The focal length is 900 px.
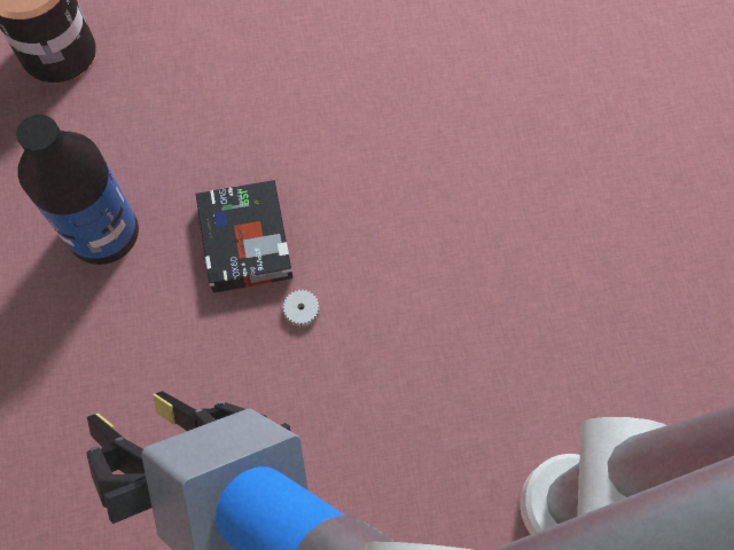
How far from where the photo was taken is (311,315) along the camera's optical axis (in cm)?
81.4

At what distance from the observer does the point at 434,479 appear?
774 mm

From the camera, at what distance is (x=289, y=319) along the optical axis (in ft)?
2.67

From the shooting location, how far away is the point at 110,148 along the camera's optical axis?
0.88 meters

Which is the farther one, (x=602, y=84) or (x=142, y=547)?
(x=602, y=84)

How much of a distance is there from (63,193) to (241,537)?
0.39 meters

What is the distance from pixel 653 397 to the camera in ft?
2.63

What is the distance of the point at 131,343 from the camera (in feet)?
2.67

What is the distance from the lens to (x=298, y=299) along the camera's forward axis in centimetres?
82.0

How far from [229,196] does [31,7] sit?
236mm

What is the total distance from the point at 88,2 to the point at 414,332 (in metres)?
0.48

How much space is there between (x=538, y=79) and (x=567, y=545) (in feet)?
2.25

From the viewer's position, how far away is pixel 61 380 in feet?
2.63

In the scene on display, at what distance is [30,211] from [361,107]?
1.083ft

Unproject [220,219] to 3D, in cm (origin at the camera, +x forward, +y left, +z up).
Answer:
(82.9, 13.3, 5.1)

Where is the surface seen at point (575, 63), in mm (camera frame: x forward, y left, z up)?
(925, -216, 220)

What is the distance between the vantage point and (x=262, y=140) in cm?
88.8

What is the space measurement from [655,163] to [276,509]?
616 millimetres

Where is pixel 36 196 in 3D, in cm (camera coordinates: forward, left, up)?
(71.8, 25.8, 6.1)
